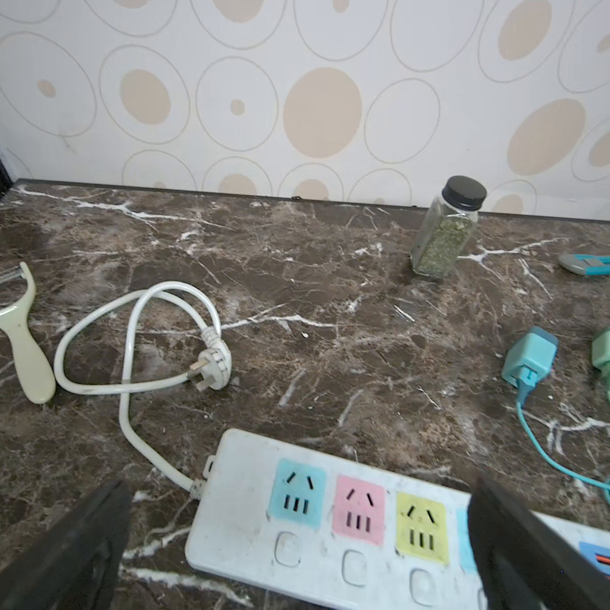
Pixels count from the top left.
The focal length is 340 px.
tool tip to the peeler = 0.33 m
